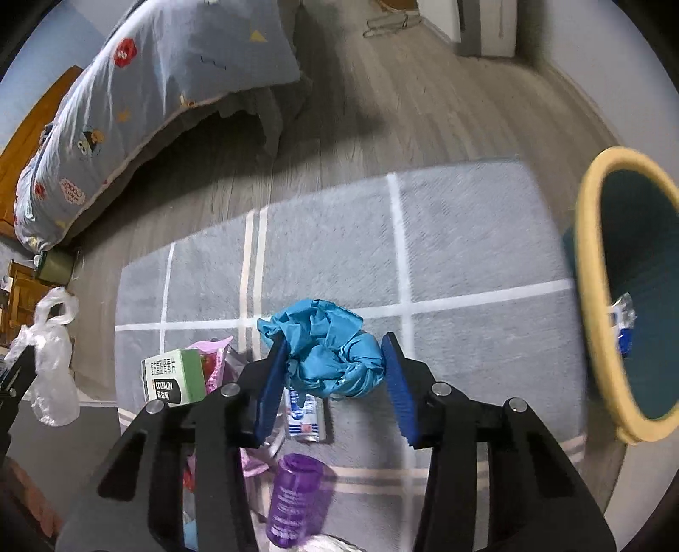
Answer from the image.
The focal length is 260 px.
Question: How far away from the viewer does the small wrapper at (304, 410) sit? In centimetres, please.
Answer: That's 16 centimetres.

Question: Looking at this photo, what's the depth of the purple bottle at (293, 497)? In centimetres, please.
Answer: Looks like 13 centimetres.

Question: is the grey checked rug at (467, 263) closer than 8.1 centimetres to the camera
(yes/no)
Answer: no

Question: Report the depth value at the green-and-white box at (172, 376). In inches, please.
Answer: It's about 6 inches away.

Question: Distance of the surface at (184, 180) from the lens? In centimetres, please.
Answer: The surface at (184, 180) sits about 68 centimetres away.

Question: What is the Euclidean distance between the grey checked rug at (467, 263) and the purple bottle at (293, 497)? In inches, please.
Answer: Roughly 8 inches.

